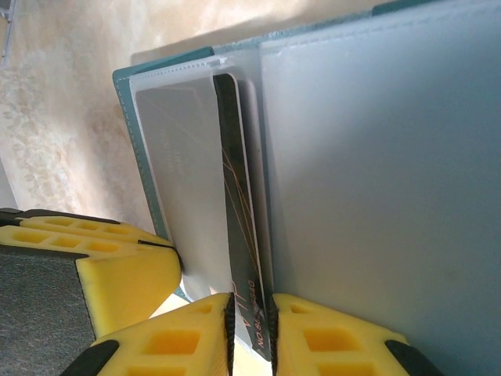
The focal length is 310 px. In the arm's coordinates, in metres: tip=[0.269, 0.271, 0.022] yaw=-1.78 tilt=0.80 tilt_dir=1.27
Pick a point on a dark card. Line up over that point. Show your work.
Dark card: pixel (236, 180)
Spot straight below the gripper: (252, 307)
Gap right in the picture: about -0.005 m
Gap up in the picture: about 0.040 m
Picture right, in the arm's axes = (cos(yaw), sin(yaw)) = (cos(-1.78), sin(-1.78)) = (-0.208, -0.978)
Picture up, in the arm's axes = (-sin(yaw), cos(yaw)) = (0.978, -0.208)
Move = gap right * picture right + gap up * picture up = -0.005 * (-0.208, -0.978) + 0.040 * (0.978, -0.208) = (0.040, -0.003) m
Goal = tip + move = (0.269, 0.271) + (0.040, -0.003) = (0.309, 0.268) m
Distance to move = sqrt(0.040^2 + (-0.003)^2) = 0.040 m
Lined up before moving (within 0.02 m)? 0.040 >= 0.02, so no
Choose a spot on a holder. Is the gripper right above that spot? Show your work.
Holder: pixel (376, 157)
Spot straight below the gripper: (252, 307)
Gap right in the picture: about 0.029 m
Gap up in the picture: about 0.052 m
Picture right, in the arm's axes = (cos(yaw), sin(yaw)) = (cos(-1.78), sin(-1.78)) = (-0.208, -0.978)
Picture up, in the arm's axes = (-sin(yaw), cos(yaw)) = (0.978, -0.208)
Move = gap right * picture right + gap up * picture up = 0.029 * (-0.208, -0.978) + 0.052 * (0.978, -0.208) = (0.045, -0.039) m
Goal = tip + move = (0.269, 0.271) + (0.045, -0.039) = (0.314, 0.232) m
Distance to move = sqrt(0.045^2 + (-0.039)^2) = 0.060 m
Lined up (within 0.02 m)? 0.060 >= 0.02, so no
